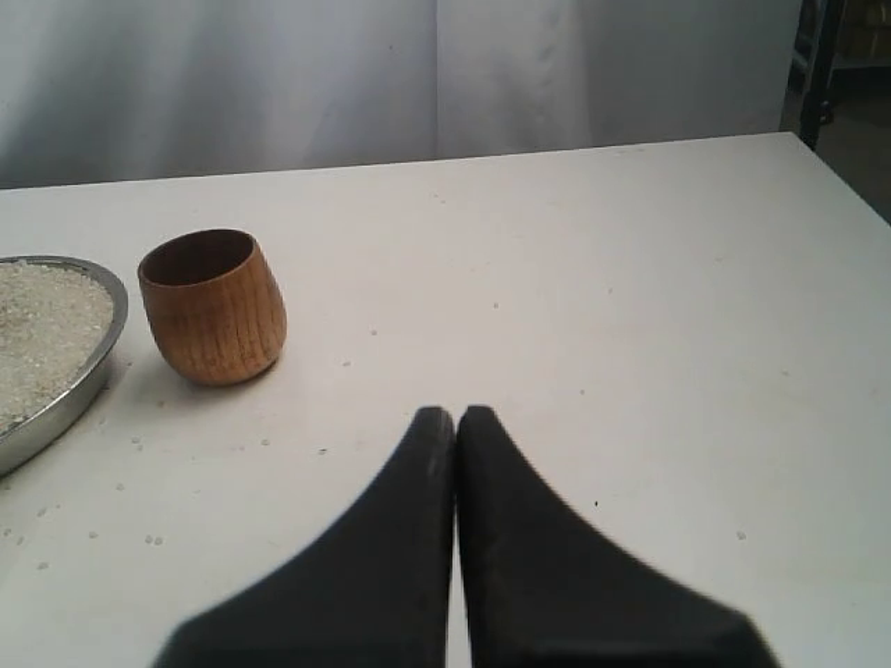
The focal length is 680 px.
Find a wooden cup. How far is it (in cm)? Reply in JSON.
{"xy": [212, 298], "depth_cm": 37.2}
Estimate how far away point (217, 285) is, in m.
0.370
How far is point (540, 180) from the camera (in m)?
0.620
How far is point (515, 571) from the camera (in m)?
0.069
